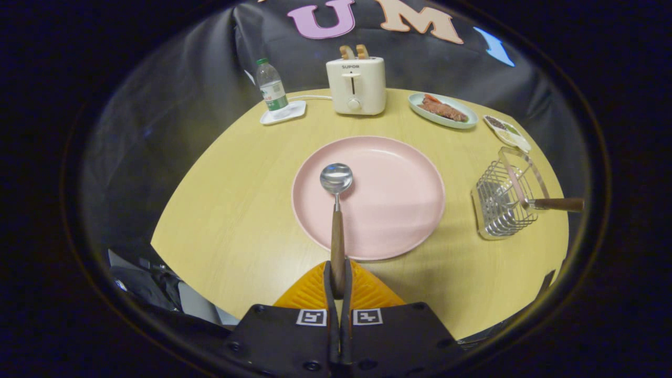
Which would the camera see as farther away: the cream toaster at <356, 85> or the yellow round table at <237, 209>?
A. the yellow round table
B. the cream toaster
B
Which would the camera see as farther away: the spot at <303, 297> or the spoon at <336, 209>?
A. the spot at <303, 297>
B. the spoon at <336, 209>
B
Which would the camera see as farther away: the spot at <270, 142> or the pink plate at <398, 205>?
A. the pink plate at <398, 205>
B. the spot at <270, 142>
B
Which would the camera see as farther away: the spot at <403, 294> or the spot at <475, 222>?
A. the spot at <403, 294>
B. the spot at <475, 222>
B
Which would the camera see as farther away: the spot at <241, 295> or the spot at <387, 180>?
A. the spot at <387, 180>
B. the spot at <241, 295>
A
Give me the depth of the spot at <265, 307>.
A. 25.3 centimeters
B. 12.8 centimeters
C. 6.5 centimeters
C
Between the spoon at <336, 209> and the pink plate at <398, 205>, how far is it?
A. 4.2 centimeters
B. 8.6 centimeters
B
